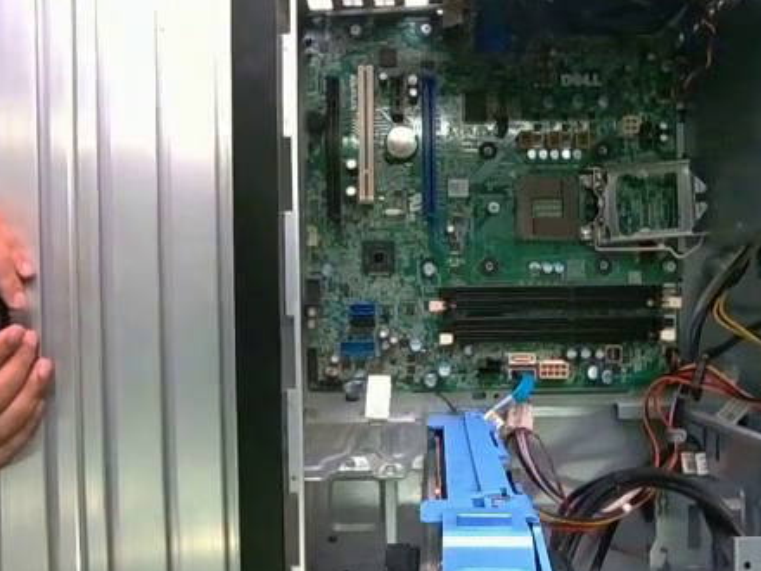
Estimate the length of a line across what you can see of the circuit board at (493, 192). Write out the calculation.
Actual span ≈ 22.0 cm
Edge pixels: (492, 52), (496, 389)
Span in the image = √((496 − 492)² + (389 − 52)²) = 337 px
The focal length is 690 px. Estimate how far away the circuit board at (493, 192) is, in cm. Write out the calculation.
Distance = focal length × actual span / span in the image = 690 × 22.0 / 337 = 45.0 cm
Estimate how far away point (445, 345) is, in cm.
44.3
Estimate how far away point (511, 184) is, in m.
0.445
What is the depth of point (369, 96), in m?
0.428
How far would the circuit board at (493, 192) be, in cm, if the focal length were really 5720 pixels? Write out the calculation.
Distance = focal length × actual span / span in the image = 5720 × 22.0 / 337 = 373.4 cm
